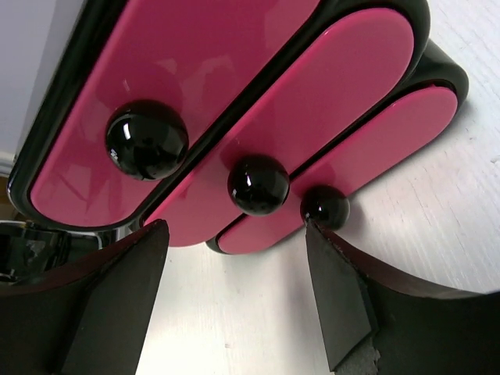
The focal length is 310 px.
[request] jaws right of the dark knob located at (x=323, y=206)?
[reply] nope
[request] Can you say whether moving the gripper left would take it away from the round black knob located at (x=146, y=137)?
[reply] nope
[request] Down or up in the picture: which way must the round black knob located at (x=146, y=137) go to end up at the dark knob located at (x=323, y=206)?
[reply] down
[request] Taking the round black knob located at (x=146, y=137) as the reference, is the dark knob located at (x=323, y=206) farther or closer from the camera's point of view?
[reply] farther
